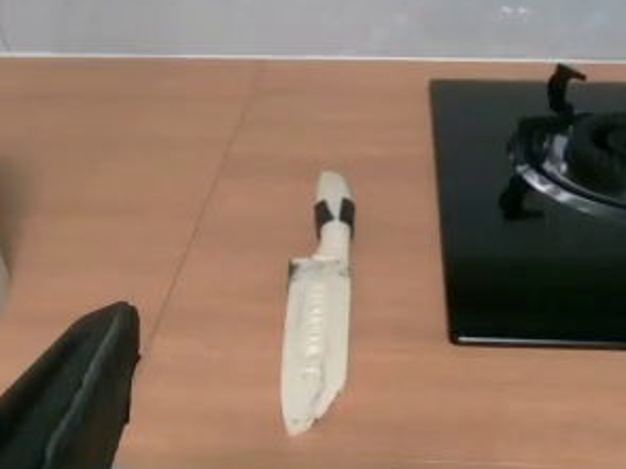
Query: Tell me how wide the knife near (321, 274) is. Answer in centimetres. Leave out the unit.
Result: 4.2
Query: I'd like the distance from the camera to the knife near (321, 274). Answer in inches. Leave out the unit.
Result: 19.2
